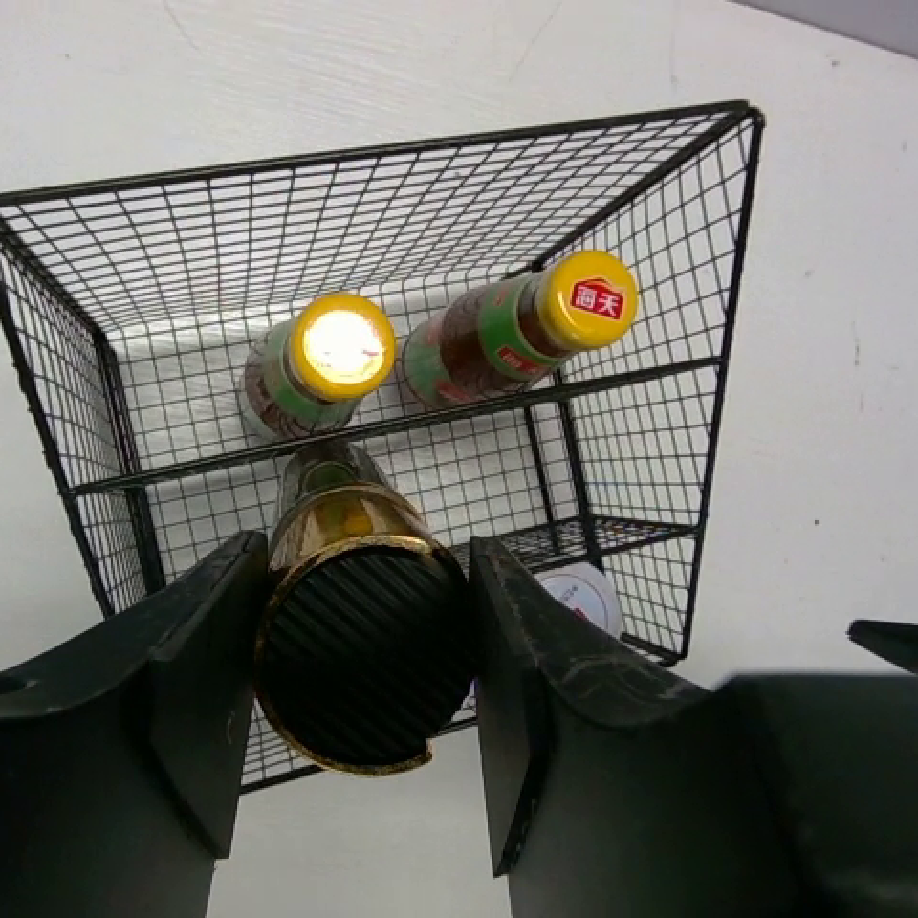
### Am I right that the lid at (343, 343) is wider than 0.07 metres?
No.

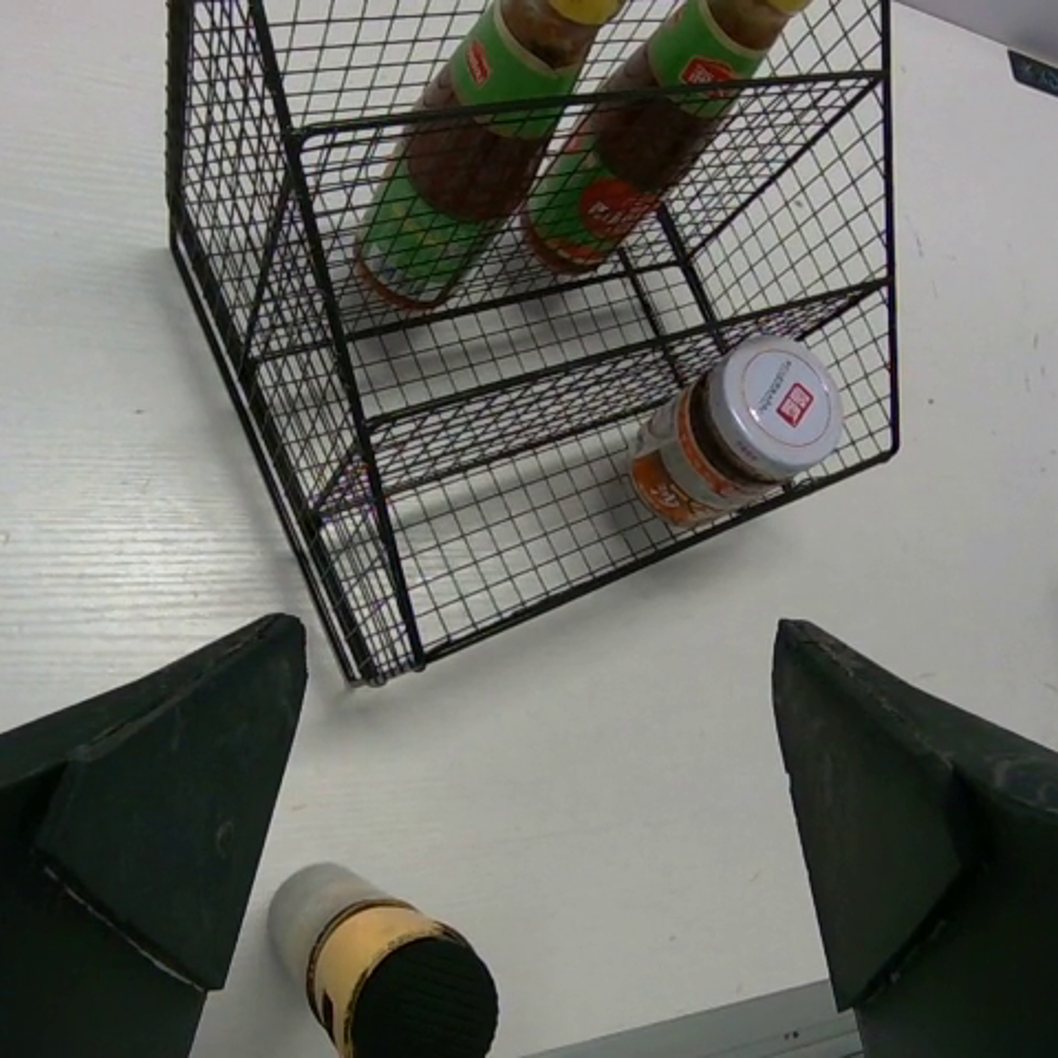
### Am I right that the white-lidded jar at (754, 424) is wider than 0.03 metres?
Yes.

